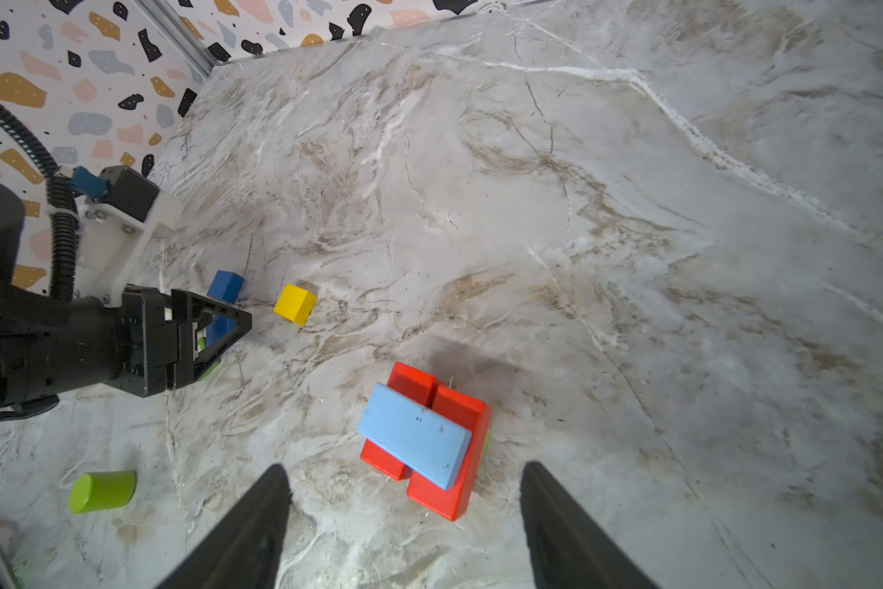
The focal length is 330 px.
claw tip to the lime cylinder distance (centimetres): 36.2
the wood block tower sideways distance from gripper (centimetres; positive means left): -1.3
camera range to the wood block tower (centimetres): 17.6
